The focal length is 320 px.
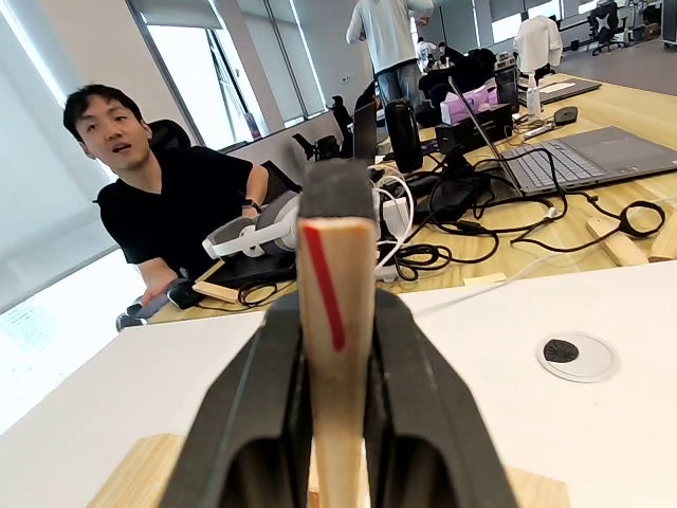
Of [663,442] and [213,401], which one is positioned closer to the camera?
[213,401]

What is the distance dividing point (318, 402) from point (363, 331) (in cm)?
2.2

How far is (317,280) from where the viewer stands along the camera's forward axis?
58mm

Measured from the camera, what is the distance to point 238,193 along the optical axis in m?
1.109

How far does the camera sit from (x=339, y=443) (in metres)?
0.079

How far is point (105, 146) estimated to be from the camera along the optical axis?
84.2cm

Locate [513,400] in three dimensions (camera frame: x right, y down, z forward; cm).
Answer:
(14.3, 10.5, 26.2)

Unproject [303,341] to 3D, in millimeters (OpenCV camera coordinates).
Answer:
(-8, 15, 70)

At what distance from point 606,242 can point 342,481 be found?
1.486ft

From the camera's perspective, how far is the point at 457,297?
397 mm

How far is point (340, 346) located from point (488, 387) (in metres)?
0.267

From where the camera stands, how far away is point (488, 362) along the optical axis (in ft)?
0.990

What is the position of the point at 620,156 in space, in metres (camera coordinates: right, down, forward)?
(0.513, -0.211, 0.580)

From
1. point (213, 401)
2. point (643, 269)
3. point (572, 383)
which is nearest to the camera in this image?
point (213, 401)

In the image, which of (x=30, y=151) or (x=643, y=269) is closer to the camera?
(x=643, y=269)

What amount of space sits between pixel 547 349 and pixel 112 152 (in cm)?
104.3

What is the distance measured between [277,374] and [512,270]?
43.2 cm

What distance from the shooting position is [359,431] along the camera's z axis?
77 millimetres

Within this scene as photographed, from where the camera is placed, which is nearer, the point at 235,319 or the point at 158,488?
the point at 158,488

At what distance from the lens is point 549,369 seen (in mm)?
274

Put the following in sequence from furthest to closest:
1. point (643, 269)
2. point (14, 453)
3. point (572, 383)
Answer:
point (14, 453) > point (643, 269) > point (572, 383)

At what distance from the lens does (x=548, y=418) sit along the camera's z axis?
242 millimetres

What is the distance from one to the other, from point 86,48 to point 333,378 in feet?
6.325
